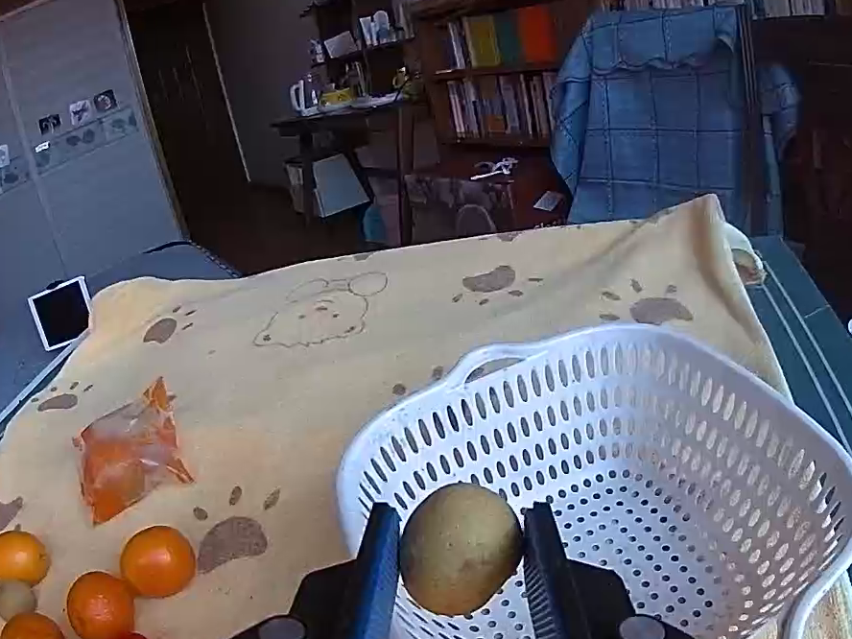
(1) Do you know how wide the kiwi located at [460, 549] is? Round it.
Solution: approximately 2 cm
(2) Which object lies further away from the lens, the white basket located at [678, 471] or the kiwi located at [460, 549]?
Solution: the white basket
